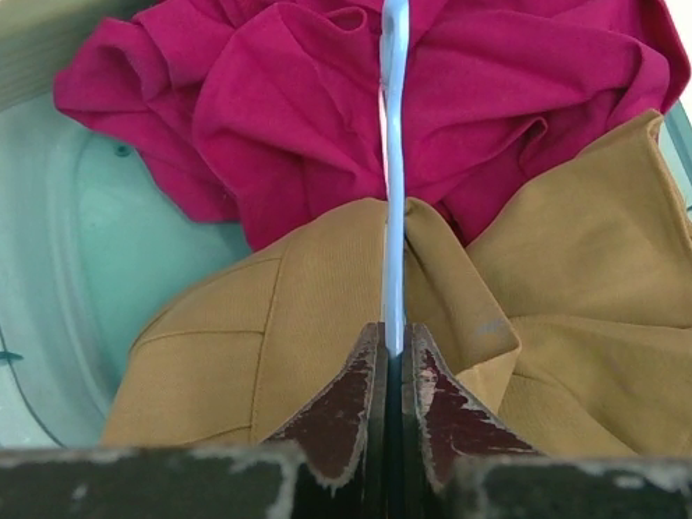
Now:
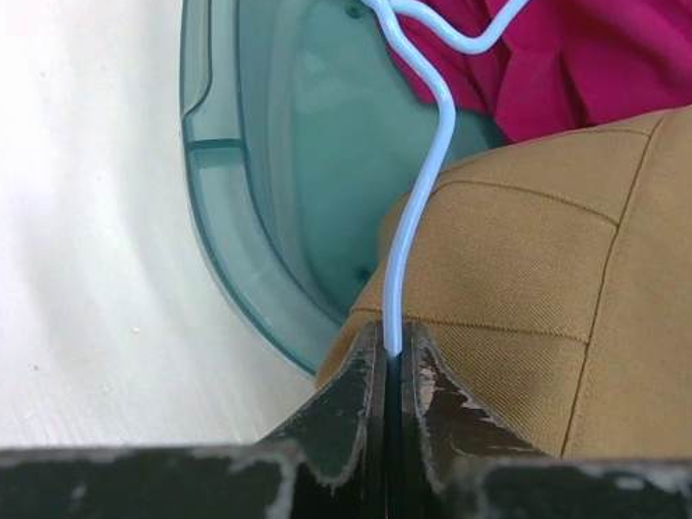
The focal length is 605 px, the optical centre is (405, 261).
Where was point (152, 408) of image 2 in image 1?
hidden
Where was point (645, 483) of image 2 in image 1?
on the gripper
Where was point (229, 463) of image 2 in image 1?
on the gripper
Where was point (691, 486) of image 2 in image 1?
on the gripper
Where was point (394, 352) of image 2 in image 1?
on the gripper
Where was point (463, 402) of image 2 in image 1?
on the gripper
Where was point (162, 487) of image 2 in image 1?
on the gripper
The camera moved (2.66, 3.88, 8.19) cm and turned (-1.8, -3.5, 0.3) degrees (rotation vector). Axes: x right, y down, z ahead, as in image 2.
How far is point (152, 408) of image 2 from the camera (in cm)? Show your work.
In image 1: hidden, so can't triangulate
Estimated depth ≈ 21.8 cm
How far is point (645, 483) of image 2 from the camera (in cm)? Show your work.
In image 1: it moves with the camera, so can't triangulate
Estimated depth ≈ 3.2 cm
